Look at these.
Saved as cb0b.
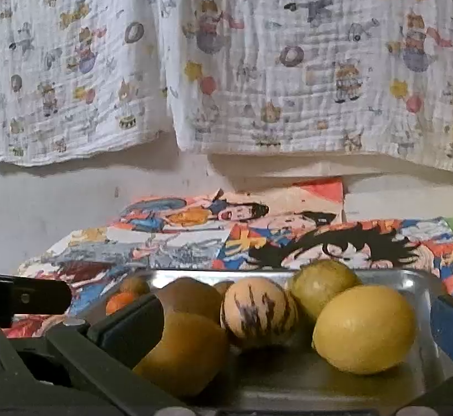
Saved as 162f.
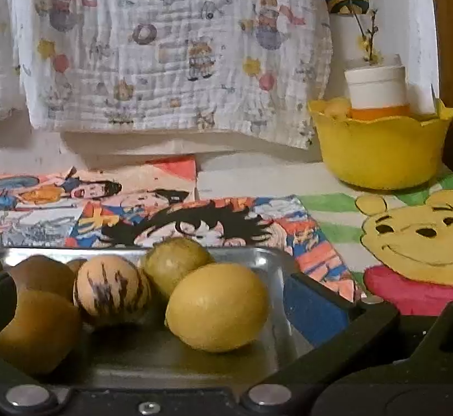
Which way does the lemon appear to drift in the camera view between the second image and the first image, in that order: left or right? right
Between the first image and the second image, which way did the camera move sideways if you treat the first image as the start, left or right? right
